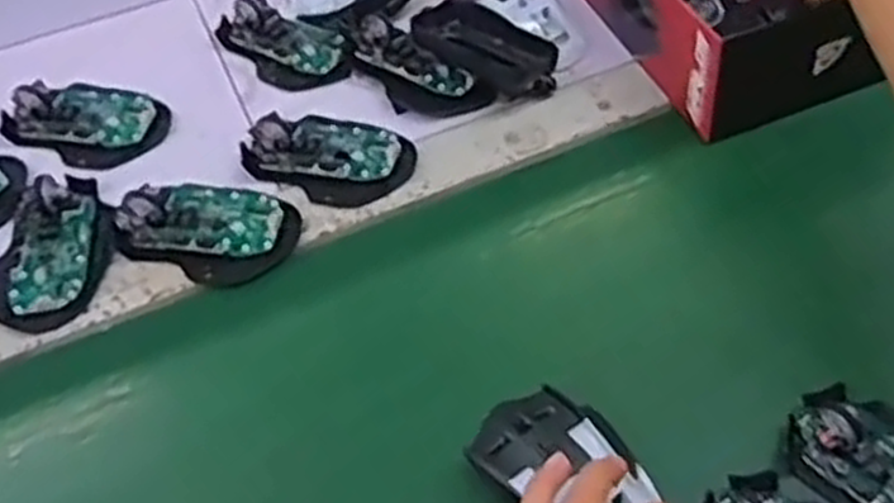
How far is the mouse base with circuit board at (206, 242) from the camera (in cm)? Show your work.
Opposite edges: (112, 224), (298, 242)
True span ≈ 11.8 cm
Apparent span = √((298 − 112)² + (242 − 224)²) = 187 px
Focal length ≈ 1010 px
Distance = focal length × true span ÷ apparent span = 1010 × 11.8 ÷ 187 = 63.7 cm
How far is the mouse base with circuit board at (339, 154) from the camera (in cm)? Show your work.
Opposite edges: (239, 145), (411, 176)
True span ≈ 11.7 cm
Apparent span = √((411 − 239)² + (176 − 145)²) = 175 px
Distance = focal length × true span ÷ apparent span = 1010 × 11.7 ÷ 175 = 67.5 cm
